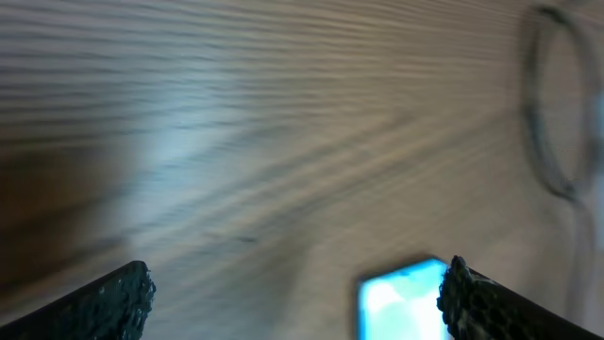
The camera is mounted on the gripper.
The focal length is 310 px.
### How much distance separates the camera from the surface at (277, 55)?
The camera is 5.6 inches from the surface at (277, 55).

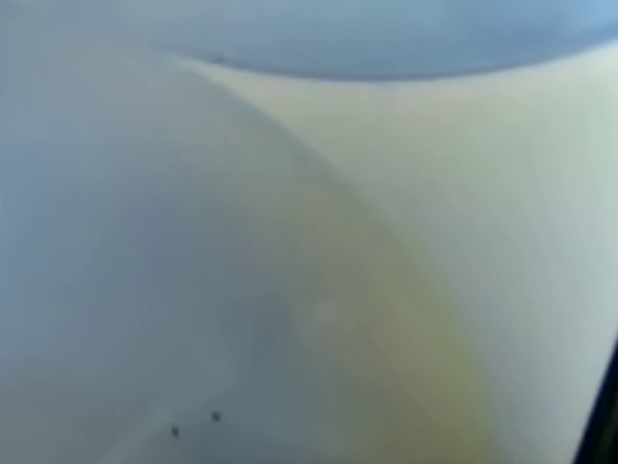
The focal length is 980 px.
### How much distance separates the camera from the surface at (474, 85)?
The camera is 2.6 inches from the surface at (474, 85).

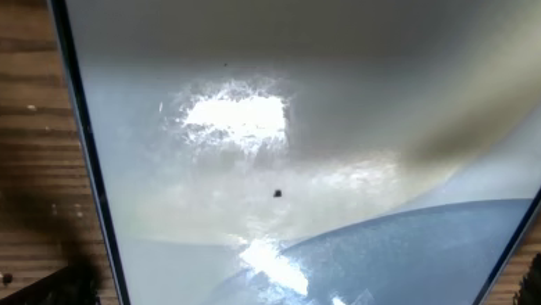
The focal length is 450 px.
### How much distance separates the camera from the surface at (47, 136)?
The camera is 2.9 inches from the surface at (47, 136).

